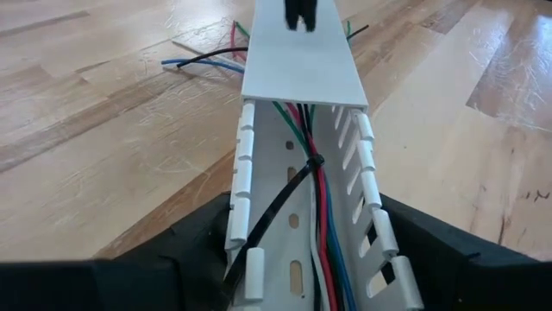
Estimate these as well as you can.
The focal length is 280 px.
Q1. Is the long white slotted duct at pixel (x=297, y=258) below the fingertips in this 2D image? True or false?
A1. True.

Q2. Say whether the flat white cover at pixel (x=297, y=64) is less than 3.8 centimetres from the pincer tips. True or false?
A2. False

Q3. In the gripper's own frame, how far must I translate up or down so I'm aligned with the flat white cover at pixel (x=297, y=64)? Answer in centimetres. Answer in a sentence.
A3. For the arm to point straight at the flat white cover at pixel (x=297, y=64), its up/down shift in the gripper frame is 5.2 centimetres up.

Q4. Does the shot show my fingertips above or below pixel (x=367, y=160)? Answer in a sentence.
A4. In the shot, the fingertips are below pixel (x=367, y=160).

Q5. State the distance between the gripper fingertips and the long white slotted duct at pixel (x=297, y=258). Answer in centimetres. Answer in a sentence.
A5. The straight-line distance between the gripper tips and the long white slotted duct at pixel (x=297, y=258) is 2.3 centimetres.

